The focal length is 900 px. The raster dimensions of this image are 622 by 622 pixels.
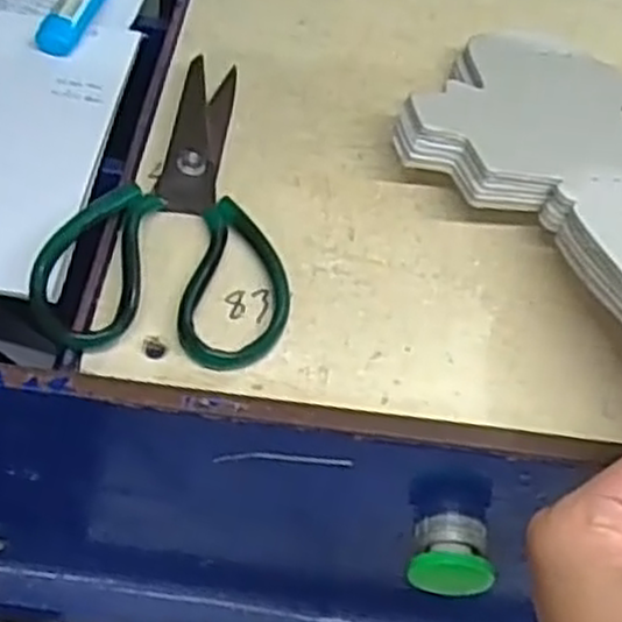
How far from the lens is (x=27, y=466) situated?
1.388ft

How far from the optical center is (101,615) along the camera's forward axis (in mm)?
515

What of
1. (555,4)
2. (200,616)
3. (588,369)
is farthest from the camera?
(555,4)

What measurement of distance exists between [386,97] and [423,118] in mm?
74

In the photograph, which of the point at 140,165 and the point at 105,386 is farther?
the point at 140,165

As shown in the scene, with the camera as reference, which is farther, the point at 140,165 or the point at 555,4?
the point at 555,4

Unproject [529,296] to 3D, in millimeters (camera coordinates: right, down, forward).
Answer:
(104, -7, 437)

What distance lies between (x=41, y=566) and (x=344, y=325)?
0.238m

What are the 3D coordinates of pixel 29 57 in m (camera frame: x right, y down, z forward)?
(-0.162, -0.146, 0.521)

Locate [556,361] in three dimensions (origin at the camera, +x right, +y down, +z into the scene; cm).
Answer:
(11.1, 2.3, 41.5)

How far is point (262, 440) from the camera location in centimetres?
38.2

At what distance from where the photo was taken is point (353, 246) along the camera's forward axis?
449mm

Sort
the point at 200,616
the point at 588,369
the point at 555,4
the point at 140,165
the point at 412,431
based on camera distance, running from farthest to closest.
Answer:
the point at 555,4 → the point at 200,616 → the point at 140,165 → the point at 588,369 → the point at 412,431

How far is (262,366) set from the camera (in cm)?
39.5

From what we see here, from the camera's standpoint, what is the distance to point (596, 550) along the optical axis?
0.987 ft

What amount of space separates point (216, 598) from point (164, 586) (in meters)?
0.031

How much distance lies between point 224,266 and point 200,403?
8.2 centimetres

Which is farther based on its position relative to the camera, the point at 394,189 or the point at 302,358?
the point at 394,189

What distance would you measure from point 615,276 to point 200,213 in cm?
19.4

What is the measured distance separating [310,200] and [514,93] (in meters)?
0.128

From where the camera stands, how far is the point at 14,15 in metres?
0.546

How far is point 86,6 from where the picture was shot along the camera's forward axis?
1.759 ft

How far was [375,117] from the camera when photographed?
511 millimetres
